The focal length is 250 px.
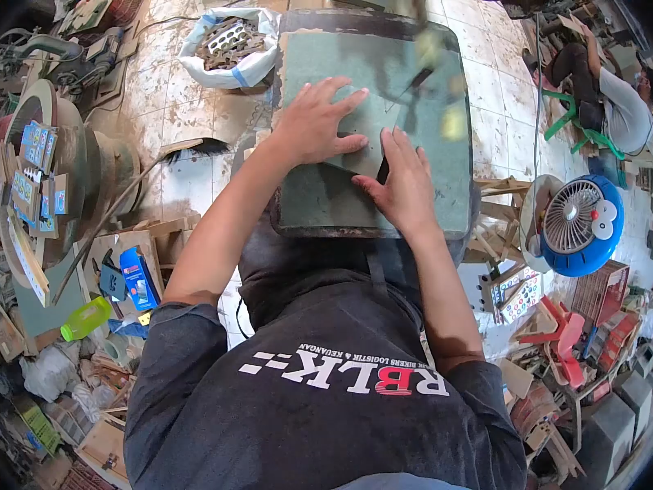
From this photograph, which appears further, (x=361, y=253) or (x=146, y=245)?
(x=146, y=245)

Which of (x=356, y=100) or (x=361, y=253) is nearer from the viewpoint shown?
(x=356, y=100)

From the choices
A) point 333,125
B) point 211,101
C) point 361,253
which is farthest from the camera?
point 211,101

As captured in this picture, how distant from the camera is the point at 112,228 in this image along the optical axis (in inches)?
40.76

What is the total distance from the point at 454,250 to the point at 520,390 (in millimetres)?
1559

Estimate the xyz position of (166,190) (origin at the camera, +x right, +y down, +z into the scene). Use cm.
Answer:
(-78.1, -27.0, 103.4)

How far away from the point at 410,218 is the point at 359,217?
0.097m

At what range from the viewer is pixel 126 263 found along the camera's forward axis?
57.1cm

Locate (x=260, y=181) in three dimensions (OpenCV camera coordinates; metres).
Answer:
(-0.084, -0.080, 0.307)

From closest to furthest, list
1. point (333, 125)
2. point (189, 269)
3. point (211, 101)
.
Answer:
point (189, 269) → point (333, 125) → point (211, 101)

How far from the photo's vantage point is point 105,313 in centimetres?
60.5

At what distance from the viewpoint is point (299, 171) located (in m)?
0.399

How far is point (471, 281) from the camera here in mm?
991

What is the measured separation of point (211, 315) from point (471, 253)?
1162 millimetres

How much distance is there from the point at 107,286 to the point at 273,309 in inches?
24.91

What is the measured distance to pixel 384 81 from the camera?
0.367 metres

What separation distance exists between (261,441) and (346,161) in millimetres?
365

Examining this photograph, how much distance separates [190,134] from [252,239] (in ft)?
2.807

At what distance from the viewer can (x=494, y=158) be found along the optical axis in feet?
3.471

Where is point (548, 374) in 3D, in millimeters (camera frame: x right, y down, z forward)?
(1594, 913, 1077)

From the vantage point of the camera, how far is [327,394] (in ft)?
0.683

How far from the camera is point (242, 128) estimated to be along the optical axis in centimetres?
98.9
